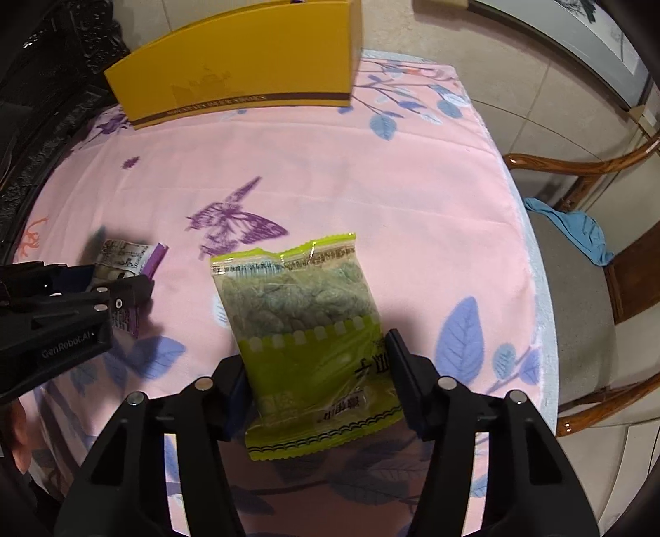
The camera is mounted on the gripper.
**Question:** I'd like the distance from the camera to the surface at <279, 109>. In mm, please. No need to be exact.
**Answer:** 229

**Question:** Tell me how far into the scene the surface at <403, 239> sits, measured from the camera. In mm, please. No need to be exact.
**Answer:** 154

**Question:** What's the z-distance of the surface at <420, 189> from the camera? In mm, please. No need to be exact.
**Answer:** 171

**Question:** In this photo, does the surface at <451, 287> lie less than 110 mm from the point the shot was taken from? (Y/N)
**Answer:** N

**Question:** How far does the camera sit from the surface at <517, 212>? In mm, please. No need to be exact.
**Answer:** 161

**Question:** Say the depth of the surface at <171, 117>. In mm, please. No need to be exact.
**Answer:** 242

